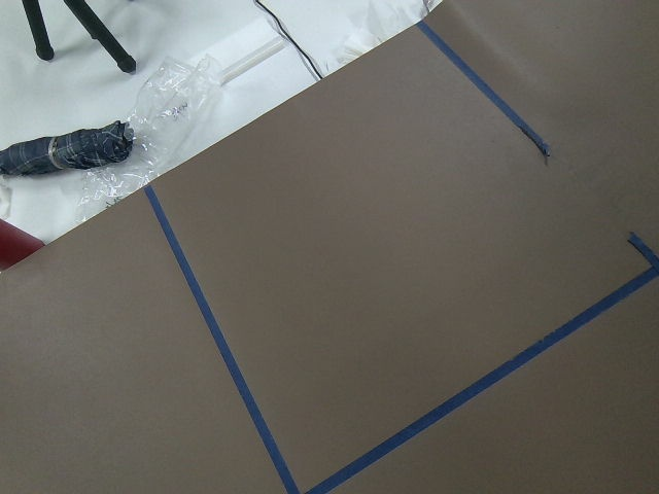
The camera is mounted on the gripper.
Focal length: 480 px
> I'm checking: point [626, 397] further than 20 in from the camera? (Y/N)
N
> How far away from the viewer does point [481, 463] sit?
It's 0.418 m away.
